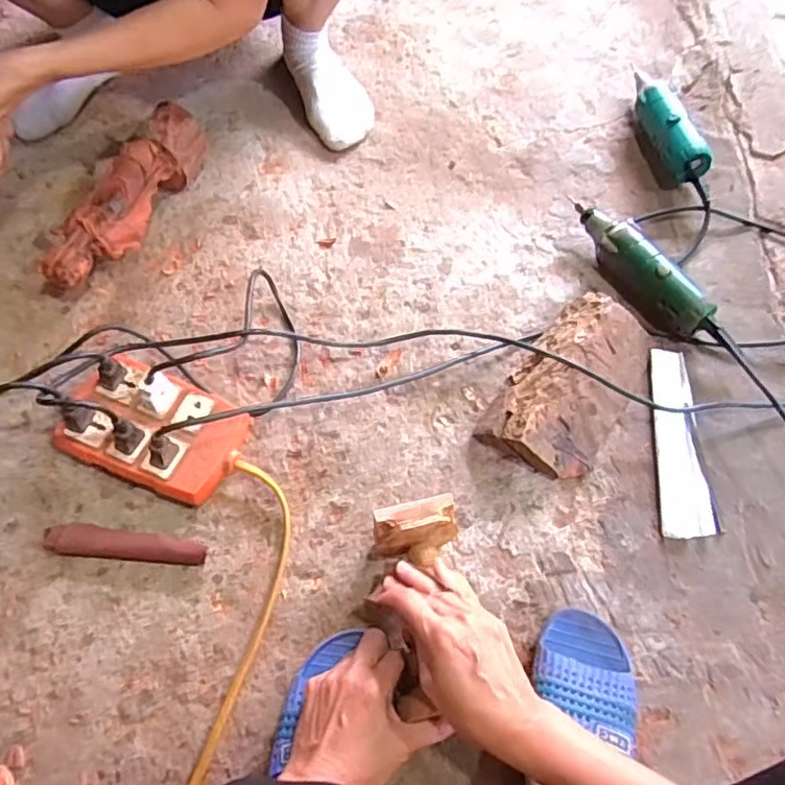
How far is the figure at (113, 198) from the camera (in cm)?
75.8
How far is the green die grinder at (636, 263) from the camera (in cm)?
73.7
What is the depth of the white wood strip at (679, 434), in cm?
66.8
